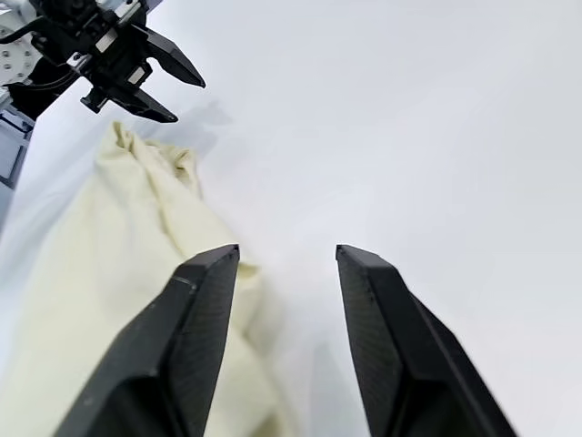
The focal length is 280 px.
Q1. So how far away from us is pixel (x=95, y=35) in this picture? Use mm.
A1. approximately 259 mm

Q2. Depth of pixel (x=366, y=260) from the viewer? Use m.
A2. approximately 0.077 m

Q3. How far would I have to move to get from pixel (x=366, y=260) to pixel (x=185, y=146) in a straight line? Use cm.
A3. approximately 27.7 cm

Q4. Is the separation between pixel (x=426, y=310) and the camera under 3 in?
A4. yes

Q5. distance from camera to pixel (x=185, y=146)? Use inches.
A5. approximately 11.7 in

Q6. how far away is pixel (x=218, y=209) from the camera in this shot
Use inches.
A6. approximately 9.1 in

